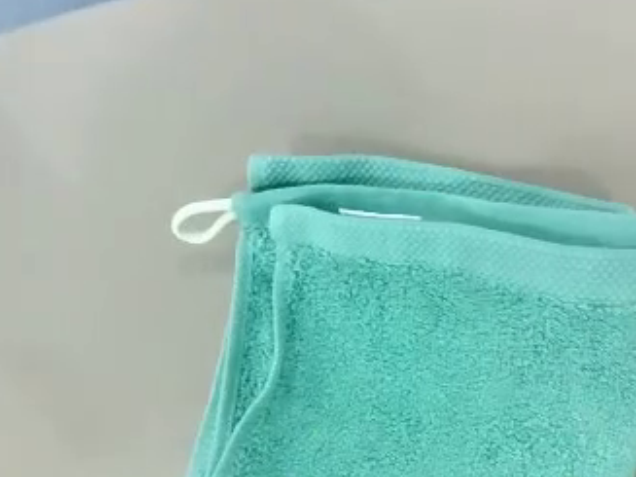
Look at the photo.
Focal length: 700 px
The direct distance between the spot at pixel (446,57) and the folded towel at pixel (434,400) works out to 141 mm.
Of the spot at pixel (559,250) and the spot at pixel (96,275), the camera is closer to the spot at pixel (559,250).
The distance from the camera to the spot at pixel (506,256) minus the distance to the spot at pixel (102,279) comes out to -117 mm.
